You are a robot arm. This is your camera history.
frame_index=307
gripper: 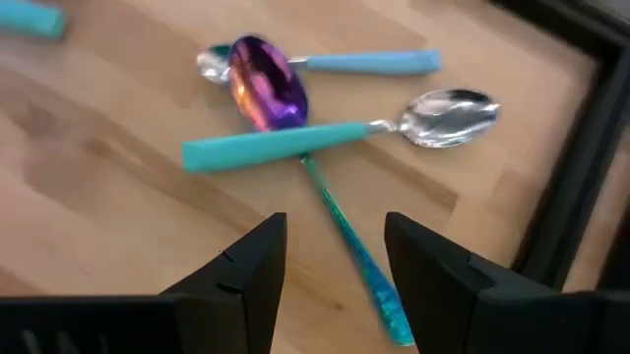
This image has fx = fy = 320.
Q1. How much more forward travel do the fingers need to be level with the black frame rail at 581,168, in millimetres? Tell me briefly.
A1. 95 millimeters.

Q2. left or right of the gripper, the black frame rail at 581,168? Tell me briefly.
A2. The black frame rail at 581,168? right.

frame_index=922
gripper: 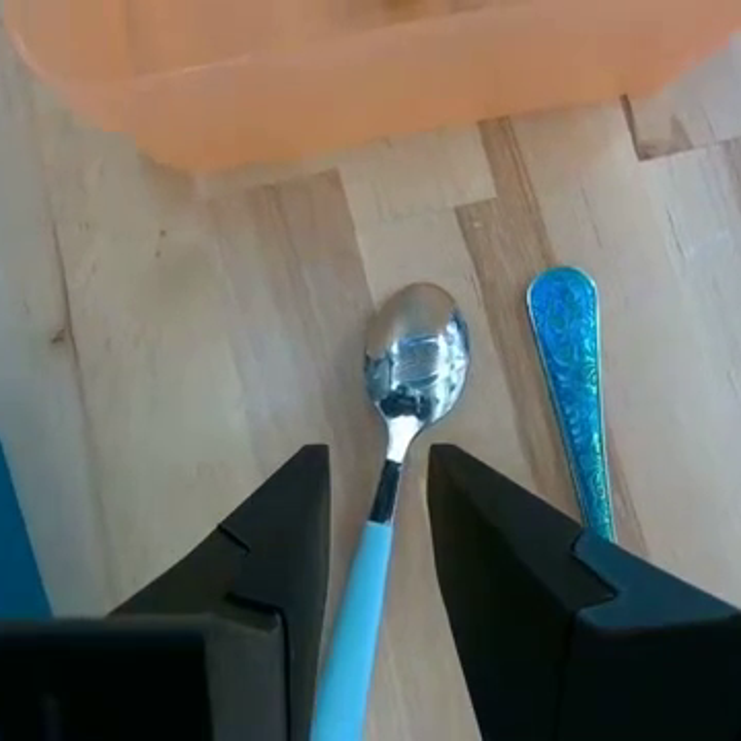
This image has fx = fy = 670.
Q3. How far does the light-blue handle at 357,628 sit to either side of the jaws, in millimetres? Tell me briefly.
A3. Should be 4 millimeters left.

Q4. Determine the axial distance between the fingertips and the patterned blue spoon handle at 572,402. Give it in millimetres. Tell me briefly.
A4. The patterned blue spoon handle at 572,402: 79 millimeters.

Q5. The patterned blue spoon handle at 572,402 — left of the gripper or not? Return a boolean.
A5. False

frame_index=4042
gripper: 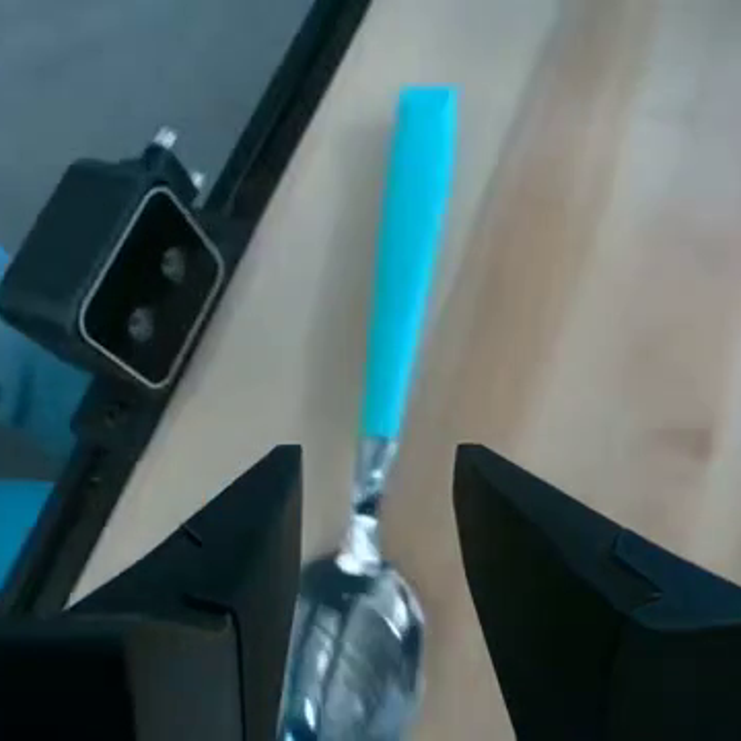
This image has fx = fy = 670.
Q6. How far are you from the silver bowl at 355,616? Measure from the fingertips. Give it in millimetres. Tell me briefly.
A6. 63 millimeters.

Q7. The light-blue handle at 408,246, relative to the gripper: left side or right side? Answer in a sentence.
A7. For the light-blue handle at 408,246, it's right.

